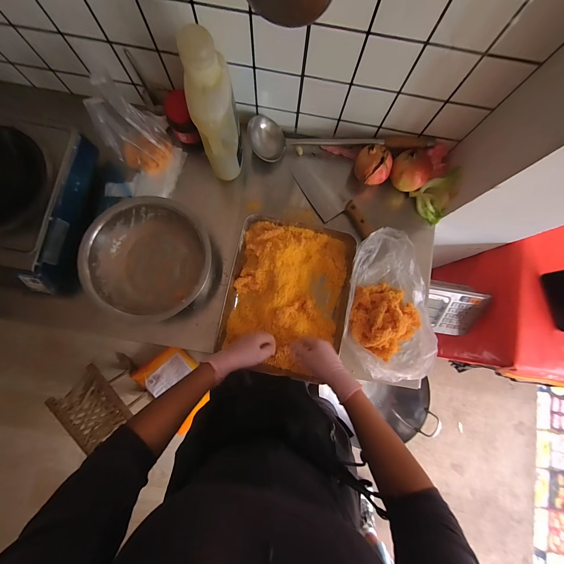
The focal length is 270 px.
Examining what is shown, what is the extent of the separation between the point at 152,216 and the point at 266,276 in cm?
31.8

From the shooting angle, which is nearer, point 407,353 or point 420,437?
point 407,353

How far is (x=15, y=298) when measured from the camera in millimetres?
1395

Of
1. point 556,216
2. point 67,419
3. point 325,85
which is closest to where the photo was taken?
point 325,85

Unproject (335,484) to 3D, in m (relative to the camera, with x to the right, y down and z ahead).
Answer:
(0.077, 0.292, 0.388)

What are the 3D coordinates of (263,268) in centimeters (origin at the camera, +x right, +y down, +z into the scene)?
(-4.4, -3.1, 64.4)

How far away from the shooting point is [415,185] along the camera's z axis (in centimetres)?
65.9

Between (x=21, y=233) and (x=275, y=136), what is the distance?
643 millimetres

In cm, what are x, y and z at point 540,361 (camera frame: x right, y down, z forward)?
(70.1, 21.8, 73.6)

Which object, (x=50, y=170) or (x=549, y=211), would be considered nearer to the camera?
(x=50, y=170)

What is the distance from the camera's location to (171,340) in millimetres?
640

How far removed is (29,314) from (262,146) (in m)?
1.673

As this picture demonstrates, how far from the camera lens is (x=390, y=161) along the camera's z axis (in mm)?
639

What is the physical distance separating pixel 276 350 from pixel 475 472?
156.8 cm

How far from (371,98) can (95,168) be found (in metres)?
0.708

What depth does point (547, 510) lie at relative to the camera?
57.26 inches

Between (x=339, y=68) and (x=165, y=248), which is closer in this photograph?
(x=339, y=68)

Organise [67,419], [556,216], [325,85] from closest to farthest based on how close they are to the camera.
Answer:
[325,85], [556,216], [67,419]

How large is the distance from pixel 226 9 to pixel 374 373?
0.747 m

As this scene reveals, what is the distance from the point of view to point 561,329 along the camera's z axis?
732 millimetres

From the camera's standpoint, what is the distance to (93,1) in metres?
0.496

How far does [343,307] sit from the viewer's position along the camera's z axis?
63.4 centimetres

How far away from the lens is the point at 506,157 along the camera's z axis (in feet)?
1.666
